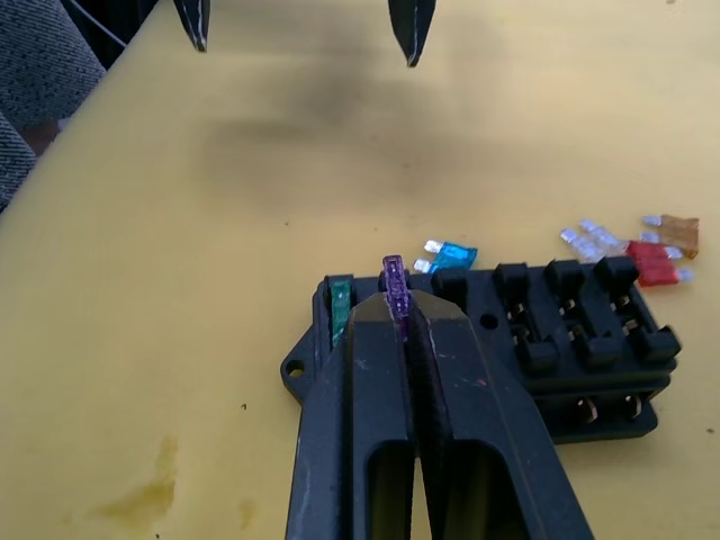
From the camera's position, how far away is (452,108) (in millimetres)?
233

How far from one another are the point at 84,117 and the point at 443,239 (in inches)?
7.61

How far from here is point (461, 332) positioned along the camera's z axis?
0.244 ft

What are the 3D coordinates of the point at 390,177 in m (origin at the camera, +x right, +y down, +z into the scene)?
(0.013, -0.041, 0.202)

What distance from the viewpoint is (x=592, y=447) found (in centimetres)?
13.8

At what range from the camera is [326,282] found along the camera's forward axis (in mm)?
139

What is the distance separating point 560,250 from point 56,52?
0.712 metres

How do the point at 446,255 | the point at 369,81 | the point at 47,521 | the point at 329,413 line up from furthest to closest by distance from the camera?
the point at 369,81 > the point at 446,255 > the point at 47,521 > the point at 329,413

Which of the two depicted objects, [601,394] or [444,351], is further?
[601,394]

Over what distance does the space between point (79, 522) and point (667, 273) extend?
0.215m

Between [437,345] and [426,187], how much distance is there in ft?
0.451

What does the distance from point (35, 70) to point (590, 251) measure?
0.727 meters

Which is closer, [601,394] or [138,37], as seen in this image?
[601,394]

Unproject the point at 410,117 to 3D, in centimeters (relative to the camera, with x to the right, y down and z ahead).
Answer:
(2.5, -7.7, 22.7)

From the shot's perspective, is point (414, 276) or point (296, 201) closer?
point (414, 276)

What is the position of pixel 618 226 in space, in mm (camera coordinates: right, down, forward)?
(110, -18, 188)

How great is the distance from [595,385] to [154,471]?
13.0cm

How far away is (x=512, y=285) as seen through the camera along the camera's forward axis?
0.457 feet

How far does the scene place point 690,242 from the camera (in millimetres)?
181

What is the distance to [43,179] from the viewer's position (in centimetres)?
19.7

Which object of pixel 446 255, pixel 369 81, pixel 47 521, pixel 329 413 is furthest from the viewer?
pixel 369 81

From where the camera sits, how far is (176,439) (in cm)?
13.1

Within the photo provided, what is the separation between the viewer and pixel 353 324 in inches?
2.97
